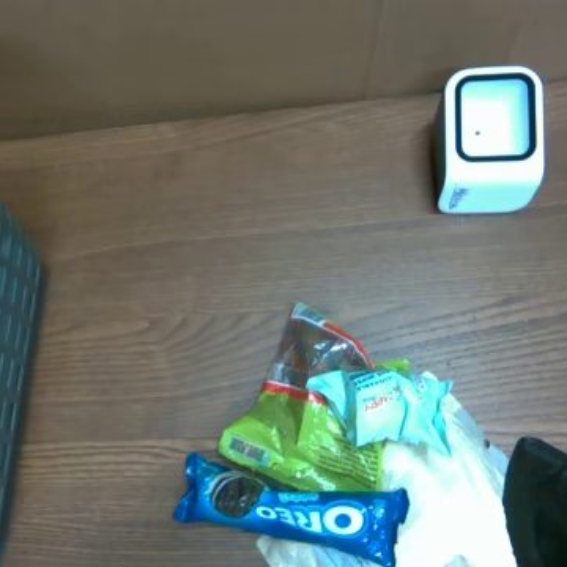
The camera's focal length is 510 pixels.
The straight-line distance between the gripper tips and the barcode at pixel (x=246, y=451) is 378mm.
Getting the TCP in line with the blue Oreo pack at pixel (x=292, y=512) takes 52mm to the right and 268mm down.
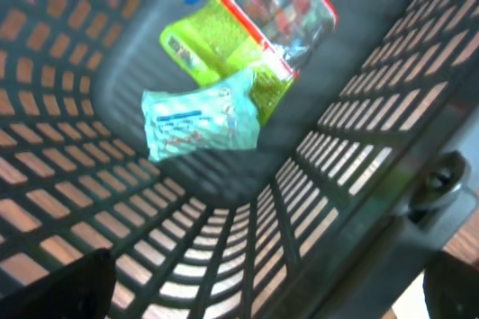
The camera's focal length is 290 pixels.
The straight-line distance between the gripper tips and the pale blue-green packet at pixel (x=201, y=121) is 237mm.
Getting the TCP in line with the lime-green packet at pixel (x=212, y=44) takes 57mm to the left and 49mm up.
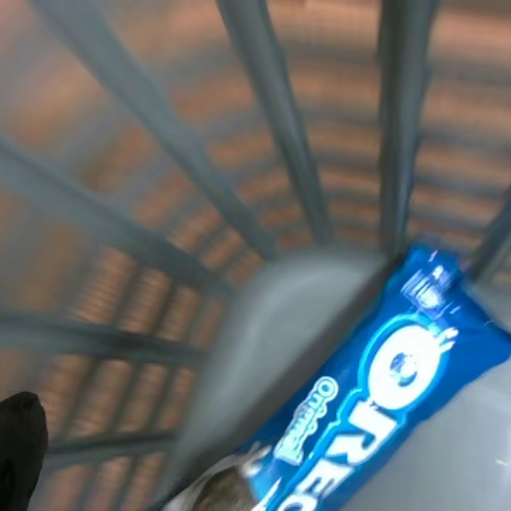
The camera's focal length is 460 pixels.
The straight-line distance between the gripper tips and the blue Oreo pack at pixel (x=385, y=383) is 75mm.
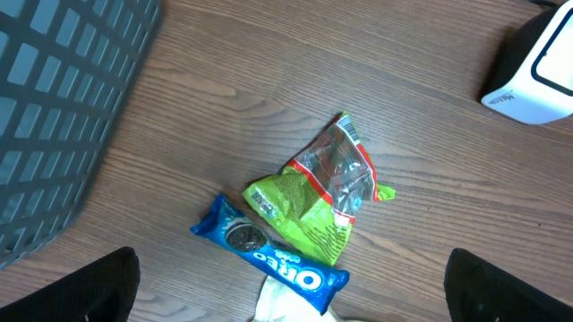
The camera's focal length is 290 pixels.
The straight-line distance between the gripper tips and the snack bag at pixel (x=319, y=193) is 249mm.
